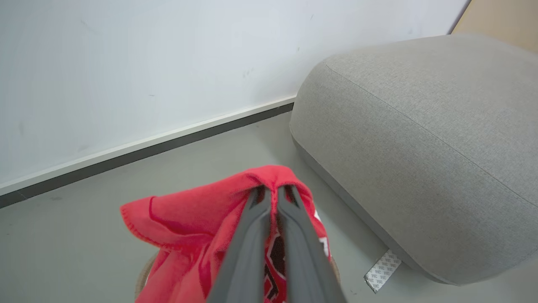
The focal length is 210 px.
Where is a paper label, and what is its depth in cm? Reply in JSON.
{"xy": [382, 269], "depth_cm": 49.9}
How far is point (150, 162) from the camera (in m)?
0.628
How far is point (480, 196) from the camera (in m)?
0.300
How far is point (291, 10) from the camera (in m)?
0.583
